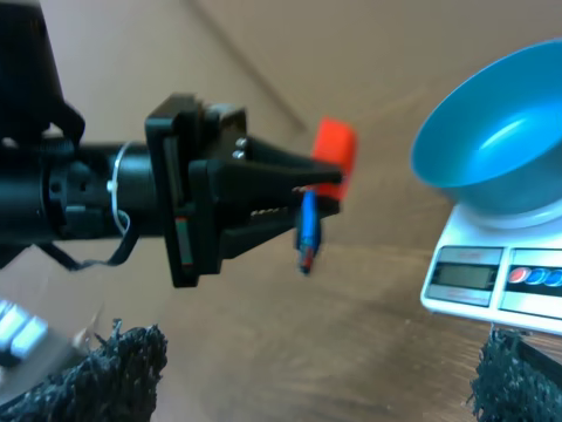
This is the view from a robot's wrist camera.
Operator: Which way is the blue bowl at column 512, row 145 from the gripper, left or right? Use a full sentence.
Robot: Aligning the TCP with the blue bowl requires a shift to the right.
Operator: In gripper-forward terms, how far away is the blue bowl from the tips? Answer in inches. Use a full sentence.
Robot: The remaining forward travel before the fingers are even with the blue bowl is 11.9 inches.
Operator: Estimate the left/right move needed to align the gripper with the scale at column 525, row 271. Answer in inches. Use a full sentence.
Robot: The sideways correction needed to align the end effector with the scale is 6.2 inches to the right.
Operator: How far must I push the gripper forward so the fingertips line up with the scale? Answer in inches. Use a full sentence.
Robot: The remaining forward travel before the fingers are even with the scale is 7.2 inches.
